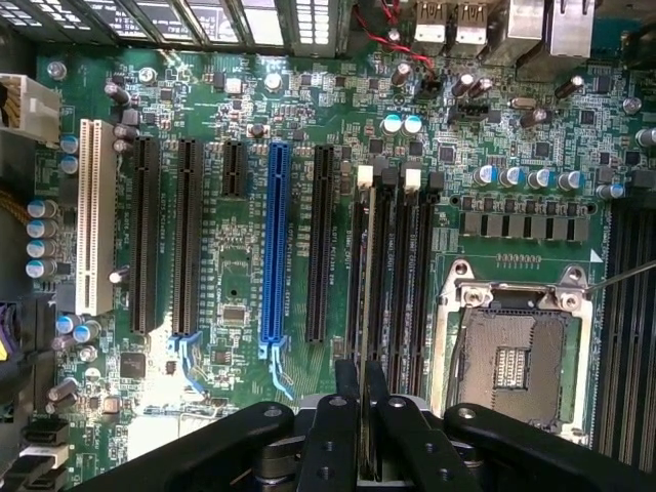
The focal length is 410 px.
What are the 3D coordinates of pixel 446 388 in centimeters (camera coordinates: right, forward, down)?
(5.7, 19.3, 6.6)

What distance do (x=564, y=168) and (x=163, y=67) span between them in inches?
7.67

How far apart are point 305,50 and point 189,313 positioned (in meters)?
0.13

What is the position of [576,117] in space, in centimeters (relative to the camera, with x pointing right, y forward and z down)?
(11.9, 19.0, -6.3)

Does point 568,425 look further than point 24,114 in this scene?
Yes

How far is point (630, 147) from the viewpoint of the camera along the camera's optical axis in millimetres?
191

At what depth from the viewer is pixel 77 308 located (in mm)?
175

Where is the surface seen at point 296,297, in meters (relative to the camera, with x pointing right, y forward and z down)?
(-0.015, 0.192, 0.022)

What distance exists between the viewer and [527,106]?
187 millimetres

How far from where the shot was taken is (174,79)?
0.19 m

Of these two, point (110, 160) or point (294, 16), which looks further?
point (110, 160)

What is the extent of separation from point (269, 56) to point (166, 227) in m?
0.09

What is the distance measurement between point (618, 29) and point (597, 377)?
16.3 centimetres

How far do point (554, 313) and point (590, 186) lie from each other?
6.3 centimetres

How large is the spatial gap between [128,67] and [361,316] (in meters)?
0.16

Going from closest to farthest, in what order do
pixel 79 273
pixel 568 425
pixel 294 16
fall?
pixel 294 16 → pixel 79 273 → pixel 568 425

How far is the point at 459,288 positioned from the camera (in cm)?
19.0

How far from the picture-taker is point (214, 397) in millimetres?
194

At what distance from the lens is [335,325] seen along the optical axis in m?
0.19

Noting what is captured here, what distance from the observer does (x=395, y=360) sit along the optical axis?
0.627 feet

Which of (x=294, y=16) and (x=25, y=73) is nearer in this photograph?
(x=294, y=16)

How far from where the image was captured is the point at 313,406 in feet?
0.37

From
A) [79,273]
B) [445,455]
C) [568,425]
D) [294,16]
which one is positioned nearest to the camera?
[445,455]
